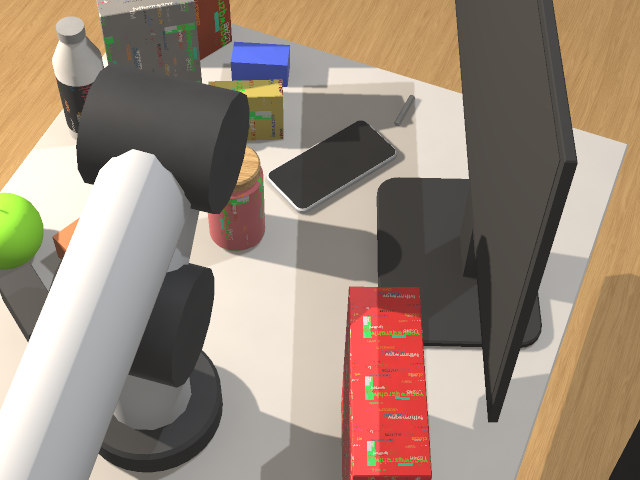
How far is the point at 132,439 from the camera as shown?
3.480 ft

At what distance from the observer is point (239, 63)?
4.450 ft

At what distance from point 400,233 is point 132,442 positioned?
0.38m

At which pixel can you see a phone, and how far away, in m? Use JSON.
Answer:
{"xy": [331, 166], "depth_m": 1.298}

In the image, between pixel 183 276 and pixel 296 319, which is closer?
pixel 183 276

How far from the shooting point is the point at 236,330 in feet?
3.85

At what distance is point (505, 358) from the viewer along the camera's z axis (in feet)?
2.85

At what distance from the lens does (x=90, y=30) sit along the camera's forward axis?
260.5cm

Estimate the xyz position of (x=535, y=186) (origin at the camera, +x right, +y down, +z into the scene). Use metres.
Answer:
(0.146, -0.036, 0.764)

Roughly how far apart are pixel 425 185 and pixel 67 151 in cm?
41.8

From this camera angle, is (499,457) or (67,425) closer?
(67,425)

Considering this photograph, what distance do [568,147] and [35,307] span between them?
25.43 inches

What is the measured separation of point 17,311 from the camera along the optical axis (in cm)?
113.8

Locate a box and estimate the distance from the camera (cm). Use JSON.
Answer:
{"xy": [384, 387], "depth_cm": 89.8}

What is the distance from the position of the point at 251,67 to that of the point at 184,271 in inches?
18.84

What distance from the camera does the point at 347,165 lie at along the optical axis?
1300mm

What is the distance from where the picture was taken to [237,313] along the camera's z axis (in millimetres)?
1187

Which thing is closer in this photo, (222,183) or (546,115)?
(546,115)

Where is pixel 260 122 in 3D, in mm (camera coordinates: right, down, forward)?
(-69, -136, 1306)
